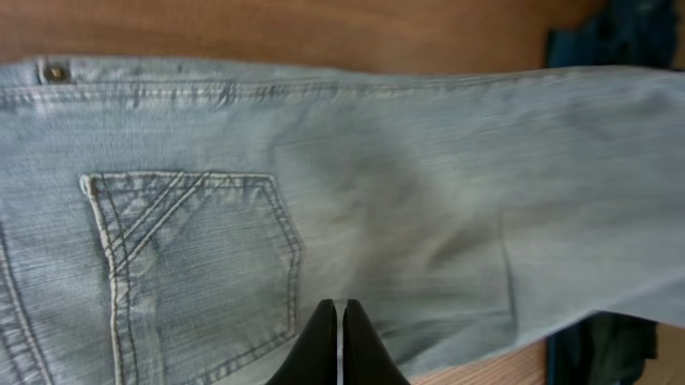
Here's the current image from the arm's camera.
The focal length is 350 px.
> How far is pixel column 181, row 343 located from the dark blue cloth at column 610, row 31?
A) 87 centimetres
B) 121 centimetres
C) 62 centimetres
C
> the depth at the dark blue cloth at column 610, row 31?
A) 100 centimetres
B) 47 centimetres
B
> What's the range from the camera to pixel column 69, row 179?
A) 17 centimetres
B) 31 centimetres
A
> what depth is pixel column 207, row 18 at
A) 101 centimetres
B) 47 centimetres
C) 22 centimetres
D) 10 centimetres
C
